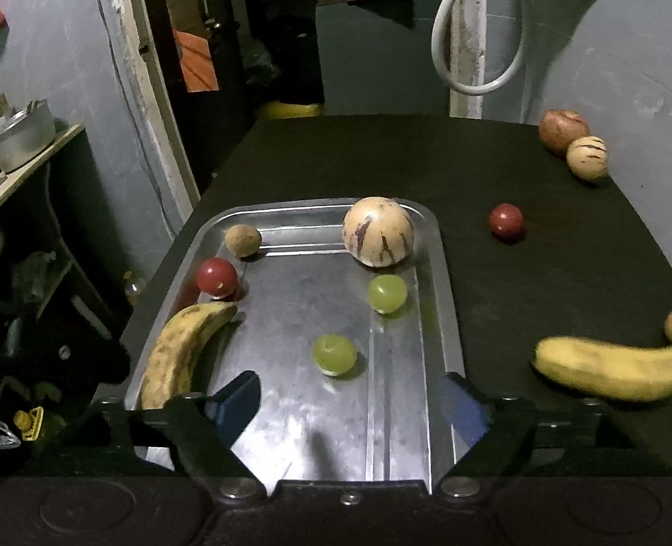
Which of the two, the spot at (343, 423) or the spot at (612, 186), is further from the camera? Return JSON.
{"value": "spot at (612, 186)"}
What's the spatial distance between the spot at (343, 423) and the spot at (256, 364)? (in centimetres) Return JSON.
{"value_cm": 7.0}
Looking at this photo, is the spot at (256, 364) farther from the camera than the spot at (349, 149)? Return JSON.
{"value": false}
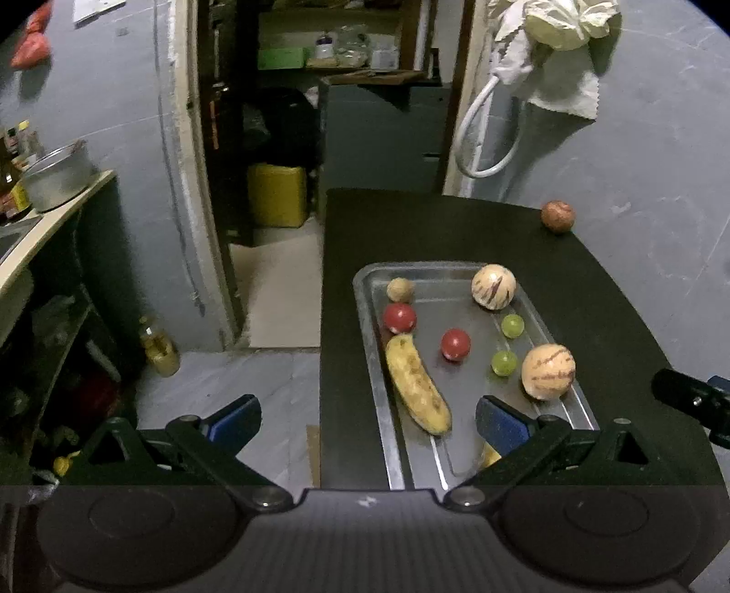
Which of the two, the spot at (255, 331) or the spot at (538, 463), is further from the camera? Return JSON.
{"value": "spot at (255, 331)"}
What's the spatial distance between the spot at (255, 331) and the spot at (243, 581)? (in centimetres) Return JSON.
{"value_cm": 132.4}
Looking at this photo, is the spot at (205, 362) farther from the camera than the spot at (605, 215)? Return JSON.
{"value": true}
